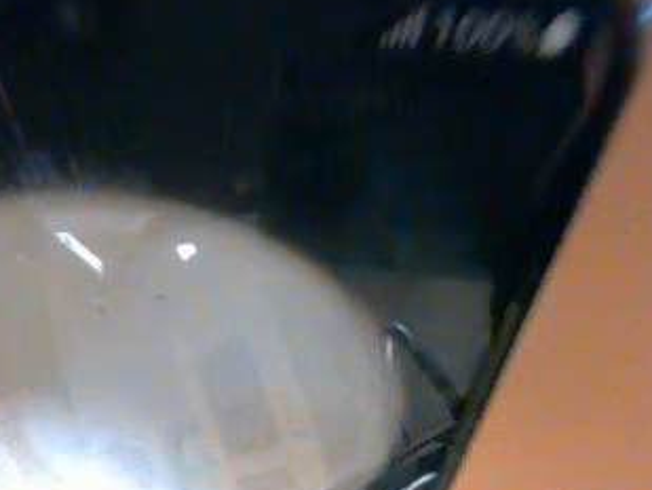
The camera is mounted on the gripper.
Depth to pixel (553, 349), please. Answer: Around 84.2 centimetres
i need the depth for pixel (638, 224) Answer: Around 80.6 centimetres
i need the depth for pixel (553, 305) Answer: Around 84.1 centimetres
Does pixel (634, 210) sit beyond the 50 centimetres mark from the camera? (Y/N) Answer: Y
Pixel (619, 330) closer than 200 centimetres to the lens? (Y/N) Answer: Y
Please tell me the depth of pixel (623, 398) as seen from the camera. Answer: Around 81.5 centimetres
